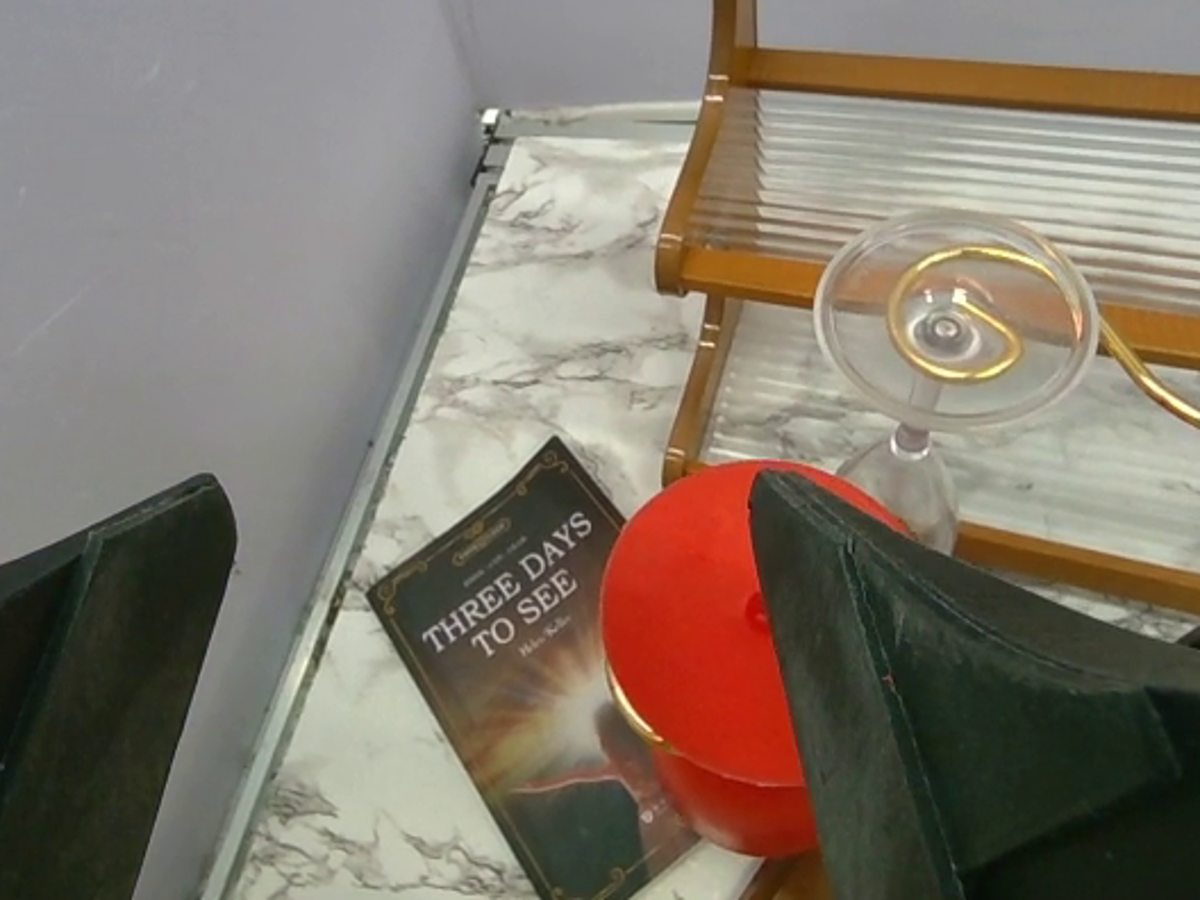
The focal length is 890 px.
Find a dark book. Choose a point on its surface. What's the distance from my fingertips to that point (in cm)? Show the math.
Where the fingertips would meet: pixel (490, 491), depth ≈ 14.9 cm
Dark book: pixel (492, 612), depth ≈ 48.6 cm
Forward = object depth - fingertip depth = 48.6 - 14.9 = 33.7 cm
Right of the fingertips ≈ -1.5 cm
Down from the fingertips ≈ 10.8 cm
Distance = √(forward² + right² + down²) = √(33.7² + (-1.5)² + 10.8²) = 35.4 cm
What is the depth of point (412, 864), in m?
0.440
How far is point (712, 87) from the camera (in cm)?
40.7
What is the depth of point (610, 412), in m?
0.542
